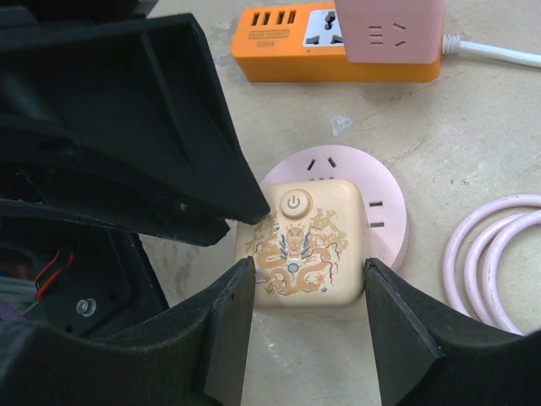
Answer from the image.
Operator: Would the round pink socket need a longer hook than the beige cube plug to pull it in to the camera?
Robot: Yes.
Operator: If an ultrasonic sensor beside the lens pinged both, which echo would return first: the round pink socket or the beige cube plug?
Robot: The beige cube plug.
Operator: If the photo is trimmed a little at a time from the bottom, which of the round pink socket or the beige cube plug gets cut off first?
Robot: The beige cube plug.
